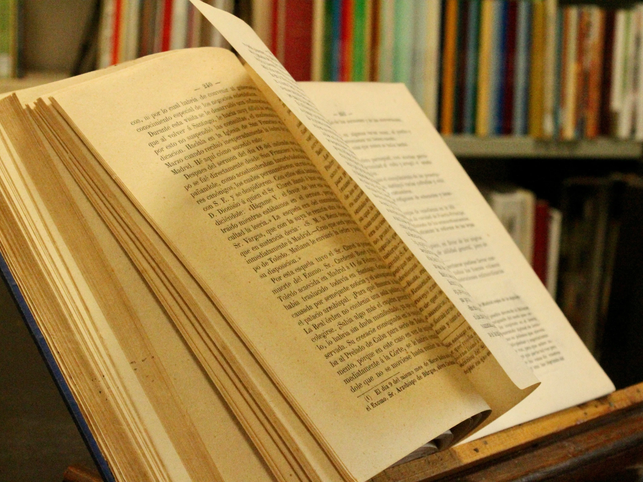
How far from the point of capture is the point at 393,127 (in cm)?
55

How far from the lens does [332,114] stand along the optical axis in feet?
1.71

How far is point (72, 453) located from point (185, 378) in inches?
6.7

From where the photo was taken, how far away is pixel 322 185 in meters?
0.42

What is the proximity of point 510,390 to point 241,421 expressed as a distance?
0.51 ft

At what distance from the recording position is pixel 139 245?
36 centimetres

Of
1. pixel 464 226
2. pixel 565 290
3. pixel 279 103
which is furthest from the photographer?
pixel 565 290

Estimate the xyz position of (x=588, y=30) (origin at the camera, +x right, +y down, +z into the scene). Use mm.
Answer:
(530, -418, 1243)

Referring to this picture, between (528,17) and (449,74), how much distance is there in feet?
0.64

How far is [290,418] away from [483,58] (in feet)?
3.43

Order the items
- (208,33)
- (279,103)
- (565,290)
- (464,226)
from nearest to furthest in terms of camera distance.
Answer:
(279,103)
(464,226)
(208,33)
(565,290)

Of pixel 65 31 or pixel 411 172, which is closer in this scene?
pixel 411 172

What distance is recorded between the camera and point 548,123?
1.24 metres

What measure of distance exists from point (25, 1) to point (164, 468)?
4.14ft

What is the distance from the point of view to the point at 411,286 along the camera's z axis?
0.39 meters

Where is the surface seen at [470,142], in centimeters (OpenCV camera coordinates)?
(29, -19, 122)

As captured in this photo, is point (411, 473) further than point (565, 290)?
No

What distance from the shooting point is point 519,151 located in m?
1.23

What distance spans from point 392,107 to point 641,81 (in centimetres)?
94

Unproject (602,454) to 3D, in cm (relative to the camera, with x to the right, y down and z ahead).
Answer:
(19, 15, 43)

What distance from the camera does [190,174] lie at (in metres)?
0.38

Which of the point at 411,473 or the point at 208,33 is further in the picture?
the point at 208,33

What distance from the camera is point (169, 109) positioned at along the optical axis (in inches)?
15.5
